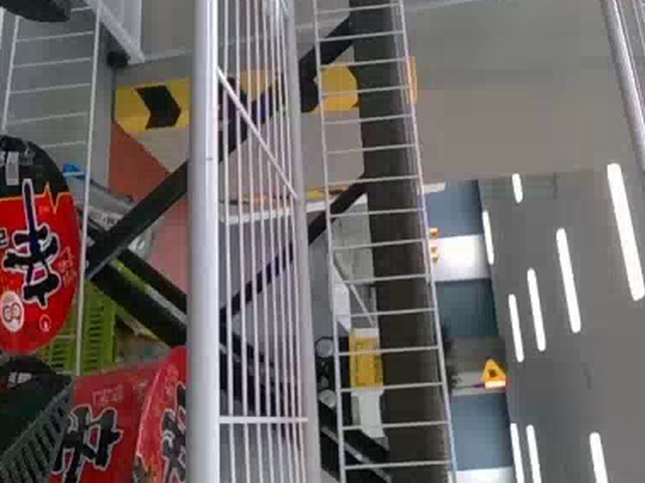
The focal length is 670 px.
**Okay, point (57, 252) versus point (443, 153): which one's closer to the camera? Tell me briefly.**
Closer: point (57, 252)

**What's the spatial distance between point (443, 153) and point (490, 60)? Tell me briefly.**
approx 0.48m

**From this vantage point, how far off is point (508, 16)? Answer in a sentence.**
It's about 1.64m away.

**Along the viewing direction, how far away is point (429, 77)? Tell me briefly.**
Estimated at 1.63m.

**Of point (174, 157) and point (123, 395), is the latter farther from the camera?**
no

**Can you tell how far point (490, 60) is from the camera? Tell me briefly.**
About 1.61m from the camera.

